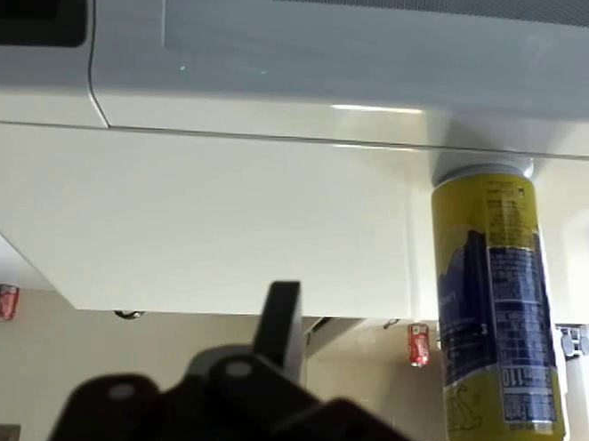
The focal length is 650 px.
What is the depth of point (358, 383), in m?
2.748
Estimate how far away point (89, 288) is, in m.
0.546
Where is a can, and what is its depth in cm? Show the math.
Pixel: (495, 321)
Edges: (439, 314), (548, 306)
Span in pixels = √((548 − 439)² + (314 − 306)²) = 109 px
True span ≈ 5.3 cm
Distance = focal length × true span ÷ span in pixels = 650 × 5.3 ÷ 109 = 31.6 cm
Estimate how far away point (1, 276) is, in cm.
248.3
